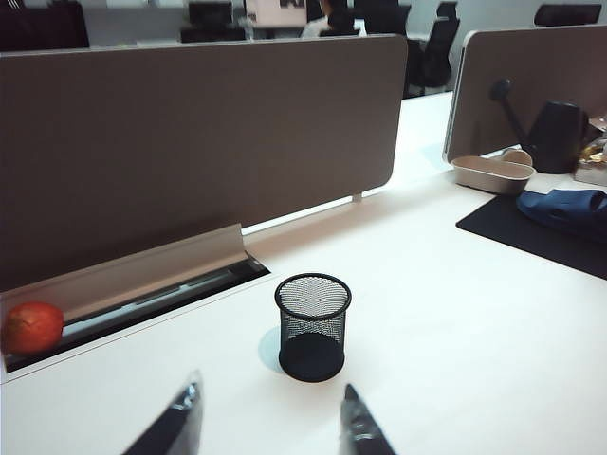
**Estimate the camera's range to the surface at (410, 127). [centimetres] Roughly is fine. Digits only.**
157

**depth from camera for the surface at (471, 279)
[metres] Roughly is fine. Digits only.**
0.71

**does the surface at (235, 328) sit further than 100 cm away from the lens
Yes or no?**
No

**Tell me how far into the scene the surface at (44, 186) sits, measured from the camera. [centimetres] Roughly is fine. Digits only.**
58

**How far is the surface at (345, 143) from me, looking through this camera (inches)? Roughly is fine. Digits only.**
34

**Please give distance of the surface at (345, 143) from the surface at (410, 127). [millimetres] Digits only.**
786

